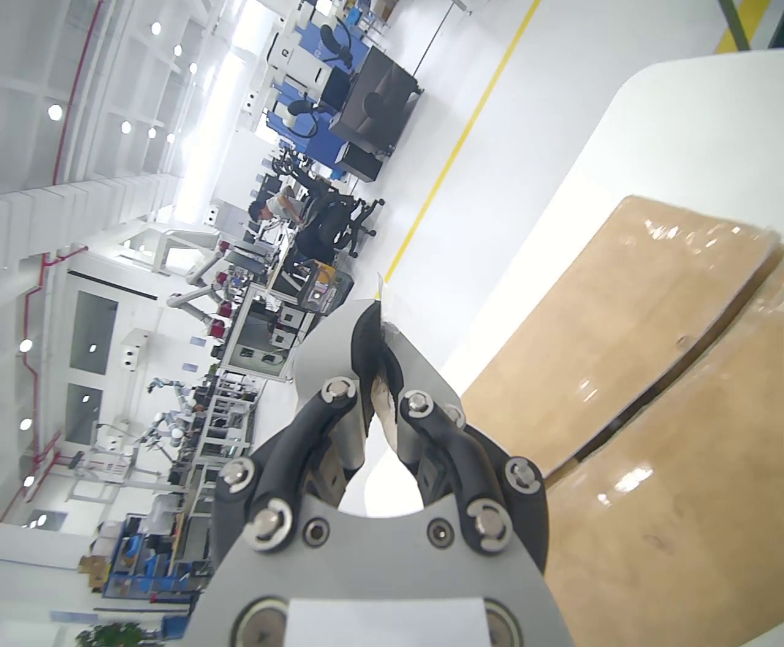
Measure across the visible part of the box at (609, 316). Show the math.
True size ≈ 11.4 cm
Endpoints: (560, 276), (670, 367)
Size in the image = √((670 − 560)² + (367 − 276)²) = 143 px
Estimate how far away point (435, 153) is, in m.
2.335
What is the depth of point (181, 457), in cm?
424.1
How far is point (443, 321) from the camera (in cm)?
160.6
